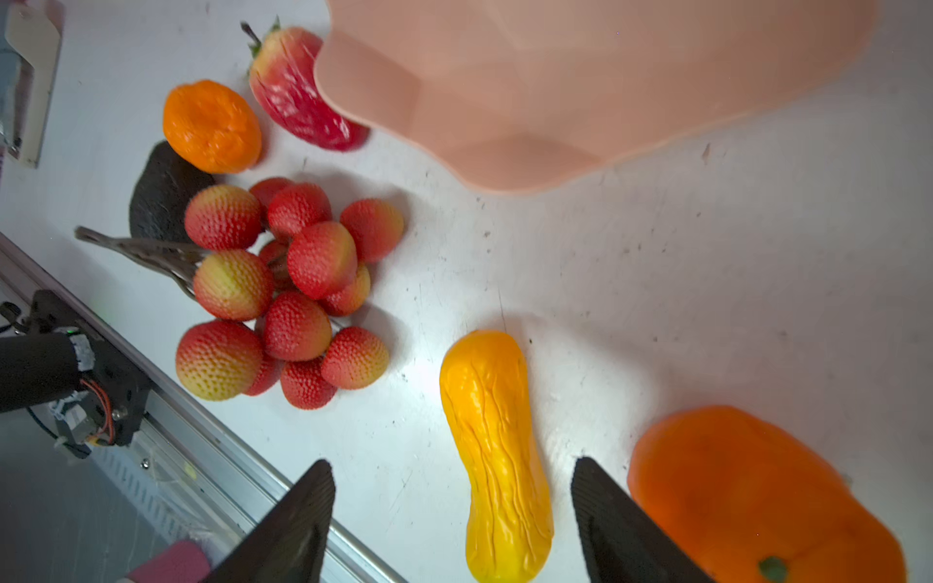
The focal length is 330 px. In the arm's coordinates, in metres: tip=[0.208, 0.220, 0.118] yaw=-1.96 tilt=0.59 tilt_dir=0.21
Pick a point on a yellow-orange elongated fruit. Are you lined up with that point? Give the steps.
Yellow-orange elongated fruit: pixel (497, 429)
Going straight down, the gripper lands at: (493, 403)
Gap right in the image ~ 0.002 m
Gap up in the image ~ -0.011 m
Image right, in the arm's axes = (cos(yaw), sin(yaw)) = (cos(-1.96), sin(-1.96)) = (-0.379, -0.925)
Image up, in the arm's axes = (-sin(yaw), cos(yaw)) = (0.925, -0.379)
Move = gap right * image right + gap up * image up = 0.002 * (-0.379, -0.925) + (-0.011) * (0.925, -0.379) = (-0.011, 0.002) m
New position = tip + move = (0.208, 0.220) + (-0.011, 0.002) = (0.197, 0.222) m
Distance to move = sqrt((-0.011)**2 + 0.002**2) = 0.011 m
Lined up (within 0.02 m)? 0.011 < 0.02, so yes
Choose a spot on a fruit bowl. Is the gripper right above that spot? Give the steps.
Fruit bowl: pixel (555, 76)
Going straight down, the gripper lands at: (493, 403)
Gap right in the image ~ 0.029 m
Gap up in the image ~ 0.153 m
Image right, in the arm's axes = (cos(yaw), sin(yaw)) = (cos(-1.96), sin(-1.96)) = (-0.379, -0.925)
Image up, in the arm's axes = (-sin(yaw), cos(yaw)) = (0.925, -0.379)
Move = gap right * image right + gap up * image up = 0.029 * (-0.379, -0.925) + 0.153 * (0.925, -0.379) = (0.131, -0.085) m
New position = tip + move = (0.208, 0.220) + (0.131, -0.085) = (0.339, 0.135) m
Distance to move = sqrt(0.131**2 + (-0.085)**2) = 0.156 m
Lined up (within 0.02 m)? 0.156 >= 0.02, so no
